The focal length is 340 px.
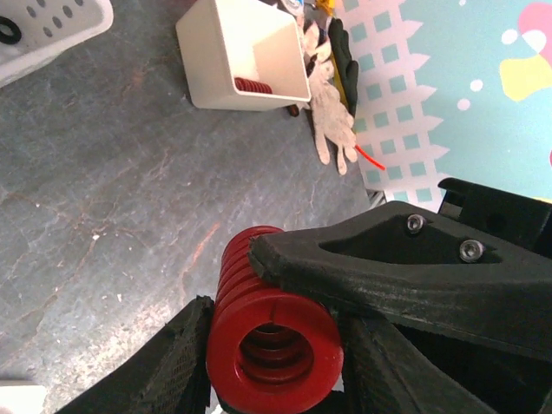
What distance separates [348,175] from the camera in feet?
2.232

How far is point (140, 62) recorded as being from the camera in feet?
1.126

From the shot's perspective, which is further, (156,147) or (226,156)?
(226,156)

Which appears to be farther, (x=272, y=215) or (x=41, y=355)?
(x=272, y=215)

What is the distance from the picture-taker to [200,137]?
0.393 m

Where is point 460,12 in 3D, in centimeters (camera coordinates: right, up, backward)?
(32.4, 34.1, -60.4)

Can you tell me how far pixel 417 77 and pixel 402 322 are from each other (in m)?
0.714

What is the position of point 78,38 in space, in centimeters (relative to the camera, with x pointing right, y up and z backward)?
(-12.0, 10.2, -21.4)

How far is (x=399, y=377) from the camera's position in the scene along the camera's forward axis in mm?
60

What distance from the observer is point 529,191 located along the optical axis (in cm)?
66.6

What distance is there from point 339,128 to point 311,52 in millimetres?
147

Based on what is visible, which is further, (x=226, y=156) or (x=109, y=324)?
(x=226, y=156)

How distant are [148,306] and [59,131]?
16.6 cm

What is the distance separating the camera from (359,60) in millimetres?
730

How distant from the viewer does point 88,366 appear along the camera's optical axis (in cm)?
27.0

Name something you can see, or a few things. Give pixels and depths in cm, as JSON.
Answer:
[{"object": "large spring", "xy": [272, 338], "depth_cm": 9.2}]

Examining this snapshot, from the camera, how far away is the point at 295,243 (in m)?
0.088
